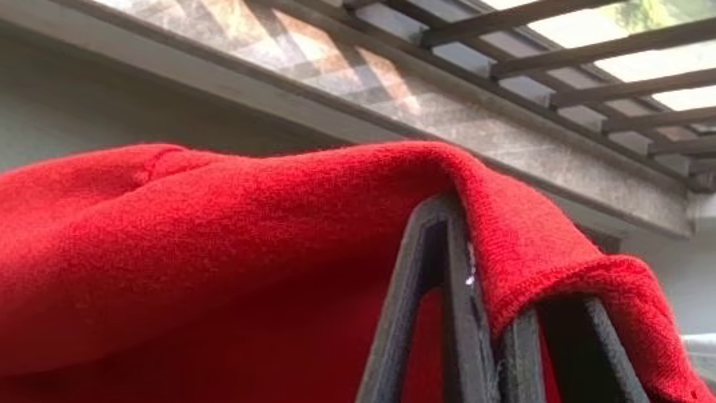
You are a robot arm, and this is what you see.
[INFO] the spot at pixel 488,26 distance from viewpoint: 107.8 centimeters
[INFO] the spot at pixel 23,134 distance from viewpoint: 116.7 centimeters
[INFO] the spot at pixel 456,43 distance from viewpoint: 118.0 centimeters
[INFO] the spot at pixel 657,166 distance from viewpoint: 150.7 centimeters
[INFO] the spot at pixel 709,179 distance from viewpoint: 155.9 centimeters
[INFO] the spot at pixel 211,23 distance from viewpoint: 102.1 centimeters
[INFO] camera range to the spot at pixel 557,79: 124.0 centimeters
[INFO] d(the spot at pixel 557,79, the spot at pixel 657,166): 37.8 centimeters
